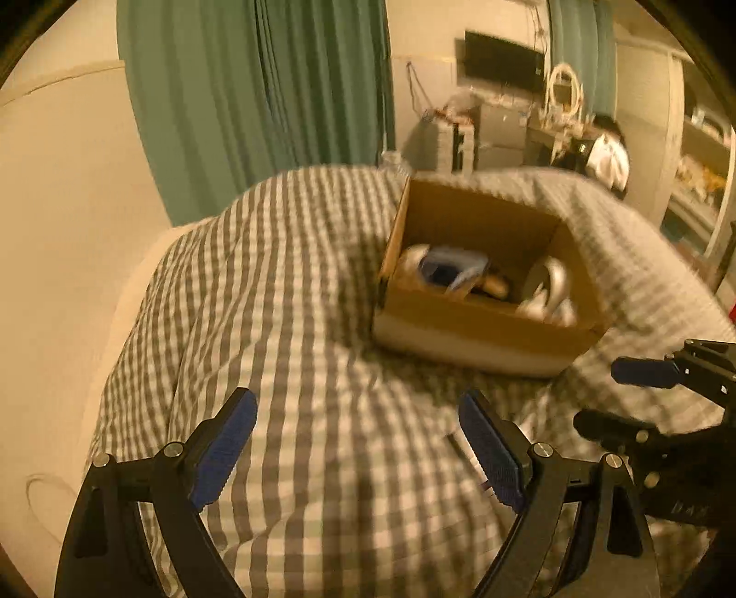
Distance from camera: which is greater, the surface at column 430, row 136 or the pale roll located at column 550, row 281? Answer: The surface at column 430, row 136.
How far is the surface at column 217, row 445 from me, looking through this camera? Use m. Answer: Approximately 0.073 metres.
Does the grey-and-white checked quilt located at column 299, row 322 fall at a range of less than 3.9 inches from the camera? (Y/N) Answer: N.
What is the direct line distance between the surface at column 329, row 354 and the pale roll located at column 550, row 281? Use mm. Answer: Approximately 248 millimetres.
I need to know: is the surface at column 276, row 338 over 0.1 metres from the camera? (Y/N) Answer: Y.
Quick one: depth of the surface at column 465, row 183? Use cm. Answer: Approximately 43.1 centimetres.
